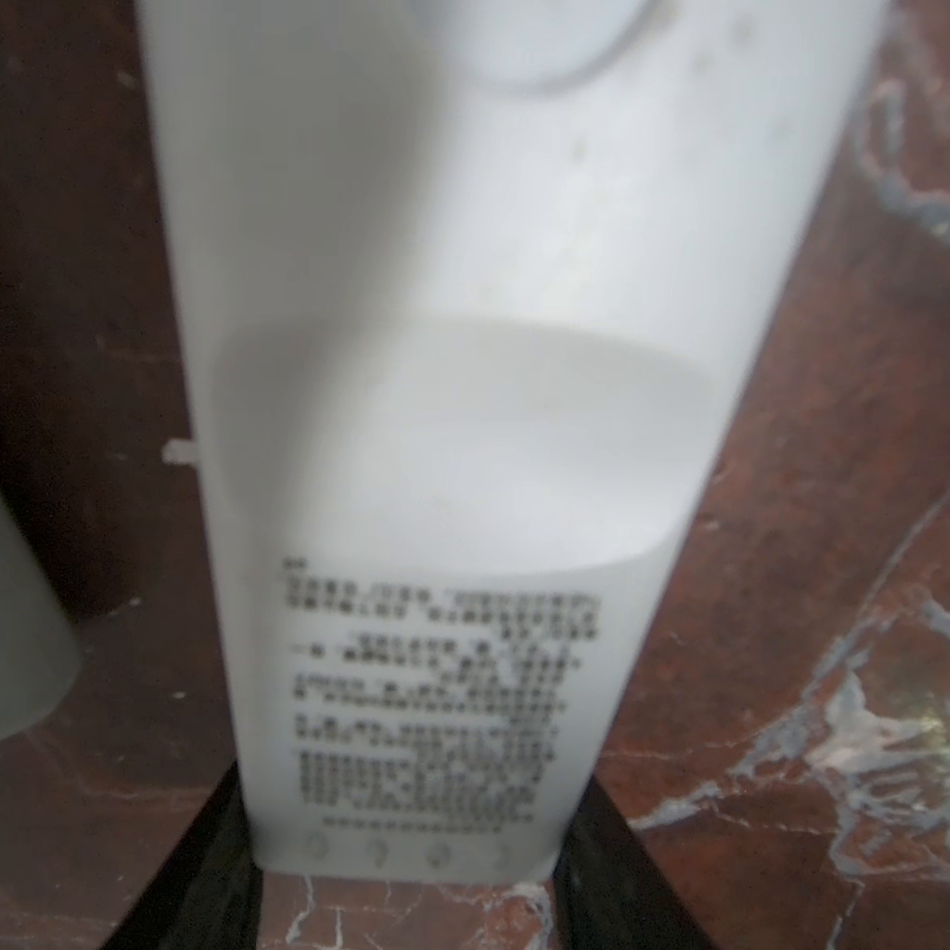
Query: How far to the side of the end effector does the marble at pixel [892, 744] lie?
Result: 8.0 cm to the right
